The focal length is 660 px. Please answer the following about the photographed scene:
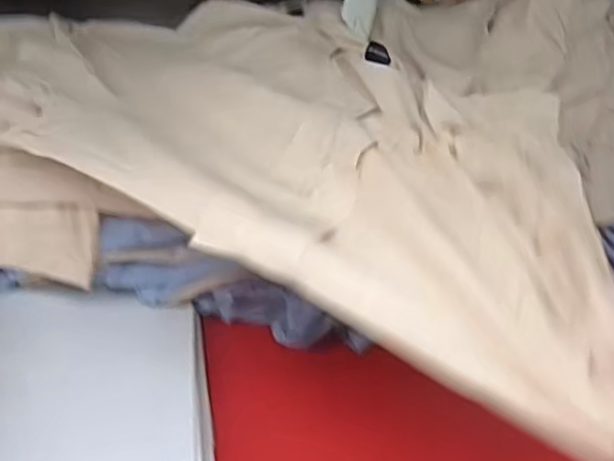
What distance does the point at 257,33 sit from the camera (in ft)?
2.195

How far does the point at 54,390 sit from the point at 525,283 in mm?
379

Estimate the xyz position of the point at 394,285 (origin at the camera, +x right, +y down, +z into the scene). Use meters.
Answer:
(0.052, 0.032, 0.392)

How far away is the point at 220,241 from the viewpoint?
439mm

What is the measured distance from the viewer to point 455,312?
0.373 metres

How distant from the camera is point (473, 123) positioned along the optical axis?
0.543 m

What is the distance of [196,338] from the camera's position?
23.89 inches

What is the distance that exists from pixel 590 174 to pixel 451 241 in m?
0.282

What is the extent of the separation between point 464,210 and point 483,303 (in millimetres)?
96

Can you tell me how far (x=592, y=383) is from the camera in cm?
35.1

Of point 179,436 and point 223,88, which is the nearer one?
point 179,436

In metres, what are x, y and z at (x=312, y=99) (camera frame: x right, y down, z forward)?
(0.005, -0.116, 0.576)

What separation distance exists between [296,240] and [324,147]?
0.372ft

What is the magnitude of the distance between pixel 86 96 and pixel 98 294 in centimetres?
18.7

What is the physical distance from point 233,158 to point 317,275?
160mm

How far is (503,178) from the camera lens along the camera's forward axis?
480 mm

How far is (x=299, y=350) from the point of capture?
0.635 meters

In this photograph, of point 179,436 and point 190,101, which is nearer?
point 179,436

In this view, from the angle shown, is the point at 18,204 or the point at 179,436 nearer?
the point at 179,436

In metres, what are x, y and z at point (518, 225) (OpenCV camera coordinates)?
(0.145, -0.003, 0.449)

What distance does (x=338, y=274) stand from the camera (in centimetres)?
40.4
